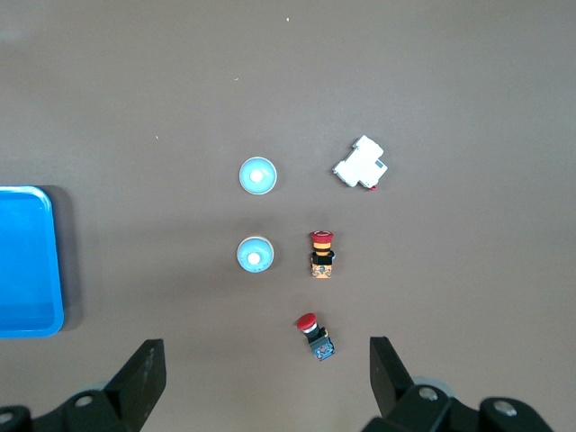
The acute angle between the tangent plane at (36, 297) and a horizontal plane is 0 degrees.
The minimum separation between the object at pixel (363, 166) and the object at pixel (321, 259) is 0.083 meters.
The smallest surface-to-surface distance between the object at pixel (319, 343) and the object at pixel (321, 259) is 0.069 meters.
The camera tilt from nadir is 7 degrees.
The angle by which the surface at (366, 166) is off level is 1 degree.
